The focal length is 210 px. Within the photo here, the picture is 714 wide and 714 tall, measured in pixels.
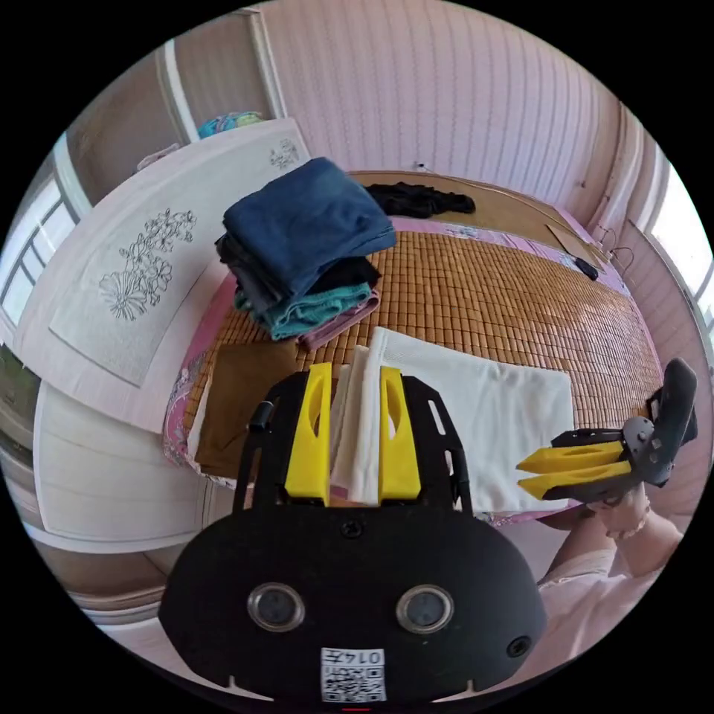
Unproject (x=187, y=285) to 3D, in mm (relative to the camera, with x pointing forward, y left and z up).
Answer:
(512, 555, 257)

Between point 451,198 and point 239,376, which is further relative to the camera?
point 451,198

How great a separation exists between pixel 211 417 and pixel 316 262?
0.406 meters

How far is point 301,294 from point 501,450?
19.07 inches

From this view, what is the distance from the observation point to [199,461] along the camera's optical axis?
0.362 metres

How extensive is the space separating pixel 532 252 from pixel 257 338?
3.710ft

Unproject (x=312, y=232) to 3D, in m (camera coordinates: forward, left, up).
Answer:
(0.320, 0.083, 0.233)

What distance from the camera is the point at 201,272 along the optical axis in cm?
55.7

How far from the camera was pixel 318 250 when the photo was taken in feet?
1.029

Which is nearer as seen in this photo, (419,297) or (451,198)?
(419,297)

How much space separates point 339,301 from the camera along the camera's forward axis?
423 mm

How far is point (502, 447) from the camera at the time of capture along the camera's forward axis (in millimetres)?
339

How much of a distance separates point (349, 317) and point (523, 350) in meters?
0.478

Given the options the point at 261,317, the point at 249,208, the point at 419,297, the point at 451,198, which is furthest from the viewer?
the point at 451,198

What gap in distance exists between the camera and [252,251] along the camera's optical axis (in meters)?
0.303

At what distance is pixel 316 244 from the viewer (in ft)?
1.037

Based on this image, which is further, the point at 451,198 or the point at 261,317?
the point at 451,198

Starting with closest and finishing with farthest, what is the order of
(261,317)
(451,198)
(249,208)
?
(249,208), (261,317), (451,198)

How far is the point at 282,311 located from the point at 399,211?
2.497 ft

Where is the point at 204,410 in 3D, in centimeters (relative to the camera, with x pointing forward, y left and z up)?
(41.9, 37.6, -11.2)

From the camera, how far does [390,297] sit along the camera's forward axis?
1.838 ft

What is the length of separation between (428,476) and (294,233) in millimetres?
391

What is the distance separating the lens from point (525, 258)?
0.626m
